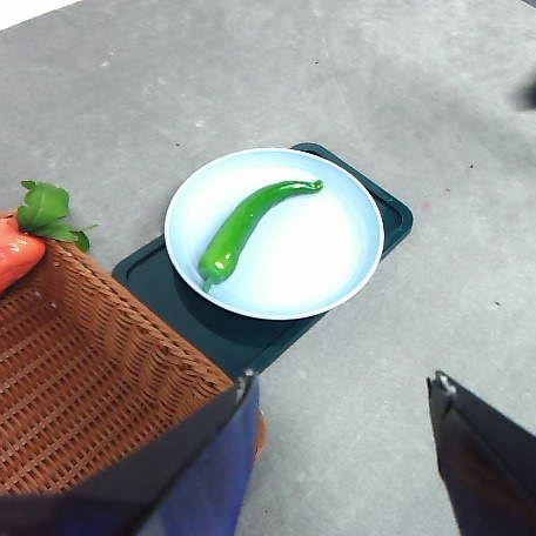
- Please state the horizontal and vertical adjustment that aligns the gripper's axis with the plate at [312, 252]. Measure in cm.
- To center the plate at [312, 252] on the tool axis, the gripper moves 3.3 cm to the left and 8.1 cm down.
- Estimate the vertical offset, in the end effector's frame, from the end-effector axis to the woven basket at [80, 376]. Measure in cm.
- For the arm to point straight at the woven basket at [80, 376], its up/down shift in the end effector's frame is 13.9 cm down.
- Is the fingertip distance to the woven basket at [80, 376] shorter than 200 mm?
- No.
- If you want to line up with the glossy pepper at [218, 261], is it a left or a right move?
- For the glossy pepper at [218, 261], it's left.
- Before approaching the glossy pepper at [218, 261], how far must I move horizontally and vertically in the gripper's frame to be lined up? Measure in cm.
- Go 11.2 cm to the left and 7.4 cm down.
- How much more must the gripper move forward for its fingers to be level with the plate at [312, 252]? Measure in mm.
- Something like 380 mm.
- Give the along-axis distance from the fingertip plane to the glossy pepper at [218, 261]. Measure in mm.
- That'd be 327 mm.
